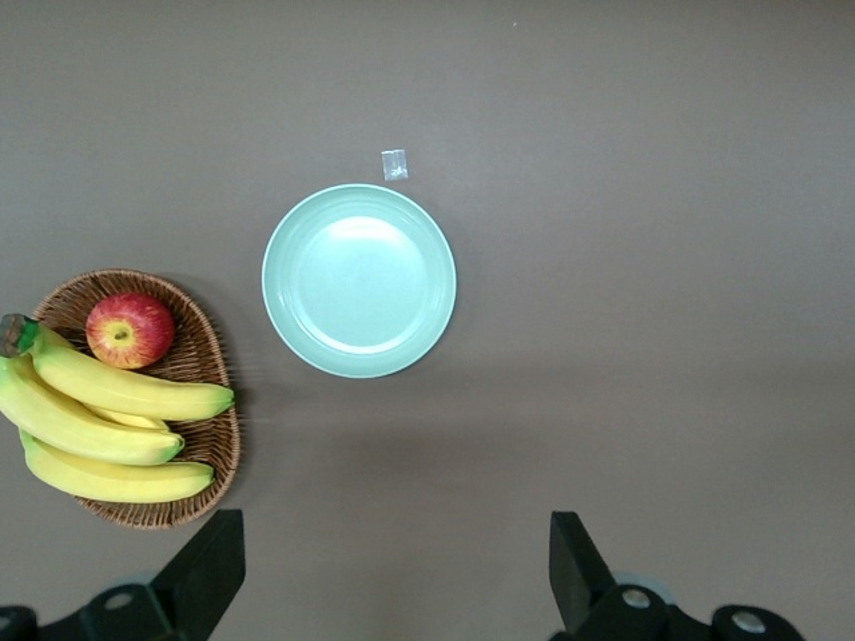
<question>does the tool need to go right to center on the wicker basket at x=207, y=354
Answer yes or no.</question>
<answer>no</answer>
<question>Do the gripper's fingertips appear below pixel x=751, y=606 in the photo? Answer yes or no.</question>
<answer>no</answer>
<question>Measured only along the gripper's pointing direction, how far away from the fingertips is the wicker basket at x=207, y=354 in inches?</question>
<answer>14.7</answer>
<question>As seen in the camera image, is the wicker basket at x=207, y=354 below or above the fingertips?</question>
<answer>above</answer>
